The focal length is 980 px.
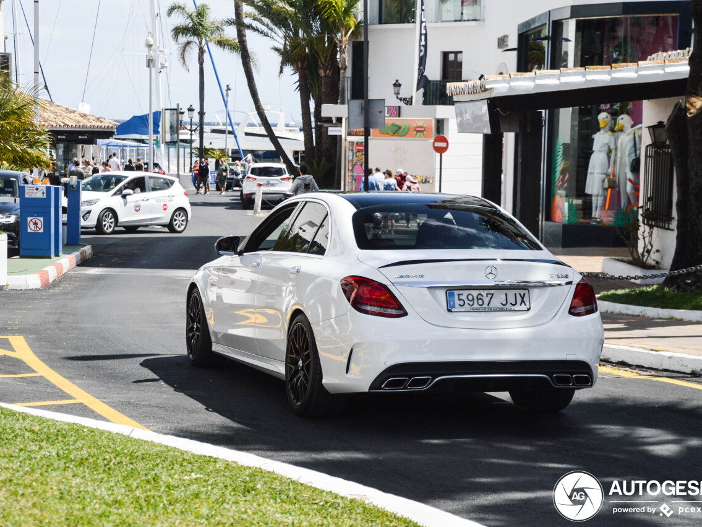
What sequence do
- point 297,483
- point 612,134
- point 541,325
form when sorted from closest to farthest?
point 297,483 < point 541,325 < point 612,134

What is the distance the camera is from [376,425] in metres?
6.48

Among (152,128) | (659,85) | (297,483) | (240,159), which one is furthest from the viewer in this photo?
(240,159)

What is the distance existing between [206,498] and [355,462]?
52.6 inches

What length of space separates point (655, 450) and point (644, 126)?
12636mm

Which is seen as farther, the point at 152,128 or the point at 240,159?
the point at 240,159

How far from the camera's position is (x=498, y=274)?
6001 millimetres

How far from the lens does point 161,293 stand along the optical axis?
15.0 meters

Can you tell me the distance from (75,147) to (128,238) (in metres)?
25.7

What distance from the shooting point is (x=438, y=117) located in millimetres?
39566

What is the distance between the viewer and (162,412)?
6733 millimetres

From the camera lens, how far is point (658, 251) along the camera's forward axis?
51.2 ft

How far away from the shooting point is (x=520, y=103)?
1800cm

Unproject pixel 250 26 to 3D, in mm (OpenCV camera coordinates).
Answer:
(-4925, -11611, 48308)

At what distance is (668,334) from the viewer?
10.1m

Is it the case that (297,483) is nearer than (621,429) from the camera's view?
Yes

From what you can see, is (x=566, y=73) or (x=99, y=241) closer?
(x=566, y=73)

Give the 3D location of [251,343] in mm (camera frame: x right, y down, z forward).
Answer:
(-758, 607, 7480)

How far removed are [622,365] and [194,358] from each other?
12.8 feet

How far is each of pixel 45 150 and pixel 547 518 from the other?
506 inches

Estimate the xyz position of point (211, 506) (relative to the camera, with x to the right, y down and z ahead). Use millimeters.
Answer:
(-597, 1037, 4195)

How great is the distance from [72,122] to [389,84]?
14605mm

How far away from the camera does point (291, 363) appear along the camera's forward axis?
6738mm
